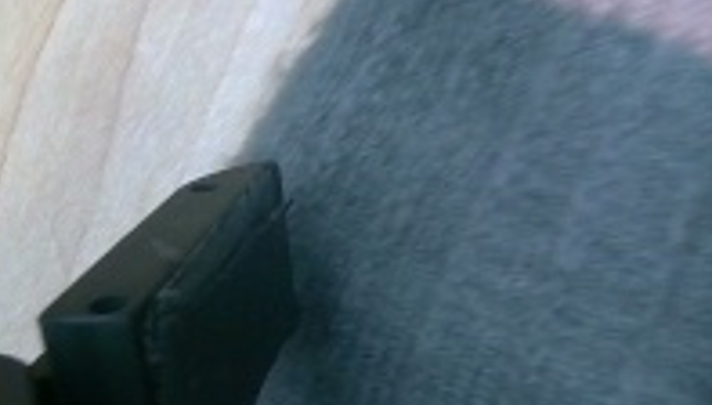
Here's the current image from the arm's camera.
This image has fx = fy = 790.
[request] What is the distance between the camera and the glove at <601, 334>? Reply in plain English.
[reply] Roughly 9.9 cm.
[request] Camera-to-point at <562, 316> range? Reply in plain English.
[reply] Maybe 10.0 cm.
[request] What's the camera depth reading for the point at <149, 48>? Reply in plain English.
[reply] Maybe 13.6 cm.
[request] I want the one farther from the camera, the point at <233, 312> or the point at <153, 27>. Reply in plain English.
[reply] My answer is the point at <153, 27>.
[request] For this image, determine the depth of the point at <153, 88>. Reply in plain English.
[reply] Looks like 13.4 cm.
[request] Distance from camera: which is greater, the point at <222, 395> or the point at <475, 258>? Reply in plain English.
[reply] The point at <475, 258>, by depth.
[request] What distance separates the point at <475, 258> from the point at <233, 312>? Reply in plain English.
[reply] They're about 3.3 cm apart.
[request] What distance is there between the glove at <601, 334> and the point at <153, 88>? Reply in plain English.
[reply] Around 8.1 cm.
